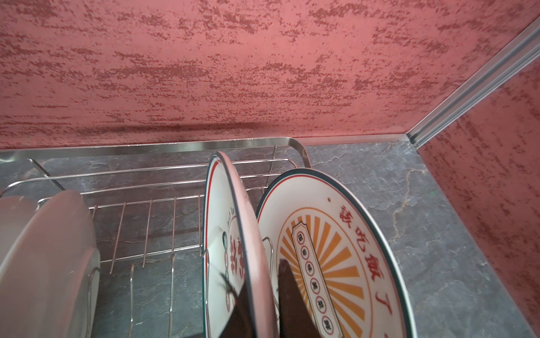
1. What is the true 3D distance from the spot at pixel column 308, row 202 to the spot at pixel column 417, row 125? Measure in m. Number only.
0.449
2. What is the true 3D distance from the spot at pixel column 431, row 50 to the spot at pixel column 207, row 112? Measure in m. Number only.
0.354
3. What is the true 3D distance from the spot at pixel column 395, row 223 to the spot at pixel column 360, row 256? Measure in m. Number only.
0.254
